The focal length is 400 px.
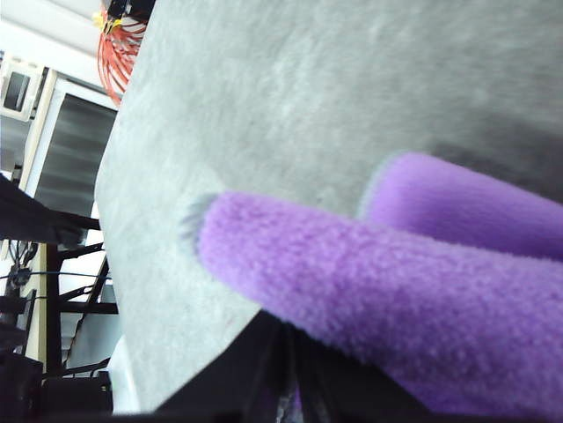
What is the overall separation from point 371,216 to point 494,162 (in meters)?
0.050

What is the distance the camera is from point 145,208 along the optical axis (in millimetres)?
453

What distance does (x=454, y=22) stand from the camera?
17.6 centimetres

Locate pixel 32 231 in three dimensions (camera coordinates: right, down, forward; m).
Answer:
(-0.141, 0.012, 0.221)

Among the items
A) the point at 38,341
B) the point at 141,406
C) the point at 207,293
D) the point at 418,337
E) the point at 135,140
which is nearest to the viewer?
the point at 418,337

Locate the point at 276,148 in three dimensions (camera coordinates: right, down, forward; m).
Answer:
(-0.008, -0.041, 0.266)

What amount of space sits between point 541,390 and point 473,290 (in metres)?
0.020

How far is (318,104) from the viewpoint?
0.787 ft

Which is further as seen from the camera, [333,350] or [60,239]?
[60,239]

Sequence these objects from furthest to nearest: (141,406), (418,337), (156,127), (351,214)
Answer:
(156,127) → (141,406) → (351,214) → (418,337)

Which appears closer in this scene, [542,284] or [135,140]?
[542,284]

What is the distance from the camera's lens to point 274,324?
100 mm

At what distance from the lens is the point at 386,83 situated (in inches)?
7.87

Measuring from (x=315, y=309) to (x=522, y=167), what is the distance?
0.337 ft

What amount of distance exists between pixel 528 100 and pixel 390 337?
114 millimetres

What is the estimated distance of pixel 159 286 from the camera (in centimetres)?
37.4

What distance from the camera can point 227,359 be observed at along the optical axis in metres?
0.084

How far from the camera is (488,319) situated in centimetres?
7.3

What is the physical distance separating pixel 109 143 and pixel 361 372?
2.225 ft

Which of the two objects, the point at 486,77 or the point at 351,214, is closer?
the point at 486,77

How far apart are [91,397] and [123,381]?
41 millimetres

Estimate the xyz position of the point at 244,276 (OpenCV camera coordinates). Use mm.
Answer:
(-10, 14, 87)

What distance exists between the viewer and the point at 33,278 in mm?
1011
